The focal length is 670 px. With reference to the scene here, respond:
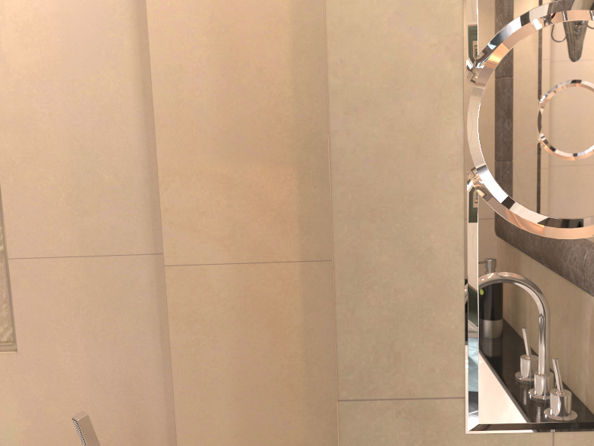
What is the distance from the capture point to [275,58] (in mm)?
1399

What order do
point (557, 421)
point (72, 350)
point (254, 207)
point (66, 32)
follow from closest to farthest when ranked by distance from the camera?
point (557, 421) < point (254, 207) < point (66, 32) < point (72, 350)

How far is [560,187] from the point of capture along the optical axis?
0.66 m

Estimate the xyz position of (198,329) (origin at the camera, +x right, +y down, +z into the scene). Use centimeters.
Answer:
(-22, 24, 149)

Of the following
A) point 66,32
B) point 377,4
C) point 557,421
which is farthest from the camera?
point 66,32

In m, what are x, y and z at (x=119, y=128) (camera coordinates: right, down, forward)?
(-0.42, -0.22, 1.59)

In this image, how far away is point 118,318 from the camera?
165 centimetres

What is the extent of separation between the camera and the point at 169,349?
166 cm

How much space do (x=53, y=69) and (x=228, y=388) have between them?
847 millimetres

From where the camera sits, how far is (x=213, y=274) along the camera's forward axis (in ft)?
4.82

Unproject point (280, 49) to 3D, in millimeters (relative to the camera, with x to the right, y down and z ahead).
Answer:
(-35, -363, 1397)

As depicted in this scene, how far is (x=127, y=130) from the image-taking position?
1585mm

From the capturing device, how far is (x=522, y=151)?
2.14ft

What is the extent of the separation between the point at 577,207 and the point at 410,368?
0.77 feet

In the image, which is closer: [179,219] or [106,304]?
[179,219]

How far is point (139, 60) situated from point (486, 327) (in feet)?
3.78

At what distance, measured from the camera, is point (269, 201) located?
1.44m

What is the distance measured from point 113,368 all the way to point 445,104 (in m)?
1.27

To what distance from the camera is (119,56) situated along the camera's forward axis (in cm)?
156

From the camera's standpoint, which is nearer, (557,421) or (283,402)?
(557,421)

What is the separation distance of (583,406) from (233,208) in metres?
0.90

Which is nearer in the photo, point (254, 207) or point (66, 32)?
point (254, 207)

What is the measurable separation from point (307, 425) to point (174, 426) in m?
0.38
